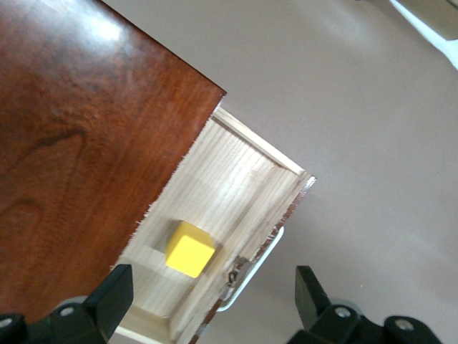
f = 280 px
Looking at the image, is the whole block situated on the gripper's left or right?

Left

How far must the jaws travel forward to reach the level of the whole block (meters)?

About 0.197 m

